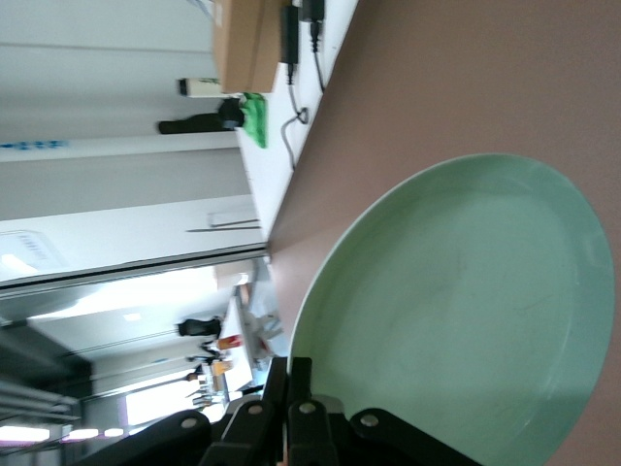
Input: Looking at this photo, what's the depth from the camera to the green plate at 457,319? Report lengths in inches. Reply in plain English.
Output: From where the picture was taken, the green plate at 457,319 is about 7.6 in away.
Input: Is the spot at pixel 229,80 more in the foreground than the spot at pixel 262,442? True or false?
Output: False
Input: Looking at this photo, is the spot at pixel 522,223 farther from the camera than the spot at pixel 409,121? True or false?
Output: False
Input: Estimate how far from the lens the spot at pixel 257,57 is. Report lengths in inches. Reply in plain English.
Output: The camera sees the spot at pixel 257,57 at a depth of 35.5 in.
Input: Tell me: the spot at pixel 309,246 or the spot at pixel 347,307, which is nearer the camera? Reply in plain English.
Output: Looking at the spot at pixel 309,246 and the spot at pixel 347,307, the camera sits closer to the spot at pixel 347,307.
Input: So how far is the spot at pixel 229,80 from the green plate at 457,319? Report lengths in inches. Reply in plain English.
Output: Straight-line distance, the spot at pixel 229,80 to the green plate at 457,319: 36.1 in.
